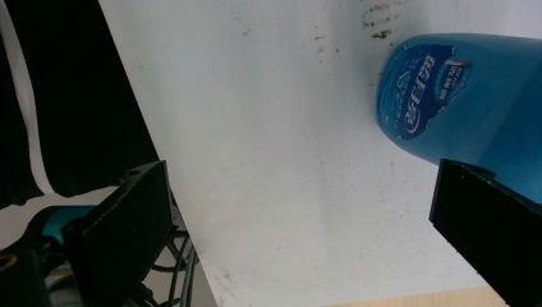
Seen from the camera, of the bottle at <459, 96> and pixel <244, 55> the further one is pixel <244, 55>.
Pixel <235, 114> is at a depth of 28 centimeters.
The Euclidean distance from the bottle at <459, 96> to pixel <193, 150> measures 23 centimeters.
Pixel <210, 270> appears at a camera distance of 35 centimeters.
Looking through the camera, pixel <239, 63> is about 26 centimeters away.
Measured from the camera, pixel <193, 150> is 29 centimeters away.
The estimated depth of pixel <224, 292> from the camera is 36 centimeters.
